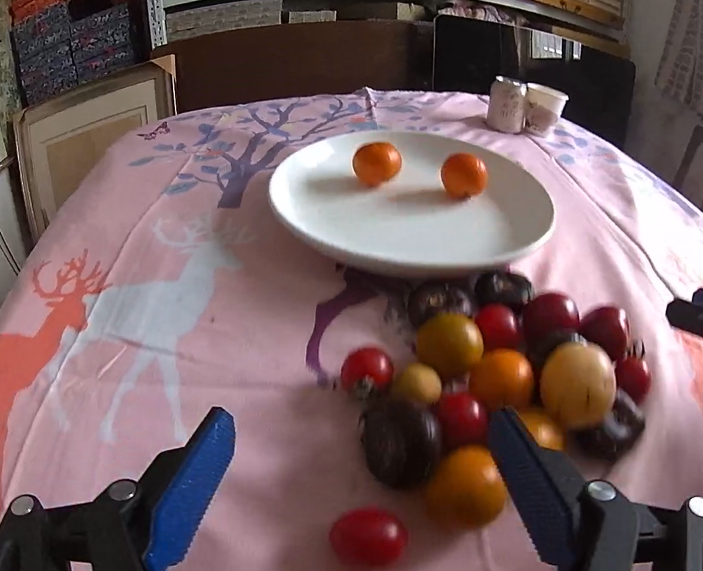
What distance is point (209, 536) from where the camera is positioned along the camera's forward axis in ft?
0.453

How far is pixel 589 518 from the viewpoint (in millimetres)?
57

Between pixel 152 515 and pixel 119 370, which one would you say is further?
pixel 119 370

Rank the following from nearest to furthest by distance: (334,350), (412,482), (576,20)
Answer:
1. (412,482)
2. (334,350)
3. (576,20)

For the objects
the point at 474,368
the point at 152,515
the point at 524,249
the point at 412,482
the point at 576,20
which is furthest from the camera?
the point at 576,20

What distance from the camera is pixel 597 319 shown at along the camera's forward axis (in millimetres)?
208

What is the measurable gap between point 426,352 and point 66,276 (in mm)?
308

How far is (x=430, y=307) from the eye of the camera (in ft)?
0.771

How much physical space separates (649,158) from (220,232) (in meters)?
1.790

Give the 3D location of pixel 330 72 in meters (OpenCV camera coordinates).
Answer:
(-0.073, -0.720, 1.157)

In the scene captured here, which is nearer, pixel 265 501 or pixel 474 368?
pixel 265 501

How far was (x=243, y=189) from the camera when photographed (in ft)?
1.287

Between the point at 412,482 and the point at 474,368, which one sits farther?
the point at 474,368

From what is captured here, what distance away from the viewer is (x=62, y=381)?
195mm

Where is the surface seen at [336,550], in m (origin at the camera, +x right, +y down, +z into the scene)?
(-0.007, 0.105, 0.127)

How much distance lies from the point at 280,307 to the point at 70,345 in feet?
0.527

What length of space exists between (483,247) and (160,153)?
464 millimetres

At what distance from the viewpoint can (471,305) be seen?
242mm

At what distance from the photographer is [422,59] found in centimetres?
117.1

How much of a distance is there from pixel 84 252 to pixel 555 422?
0.394m

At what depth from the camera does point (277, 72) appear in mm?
1125

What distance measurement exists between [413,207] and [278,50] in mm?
1062

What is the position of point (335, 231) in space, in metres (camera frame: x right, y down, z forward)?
(-0.013, -0.045, 0.318)
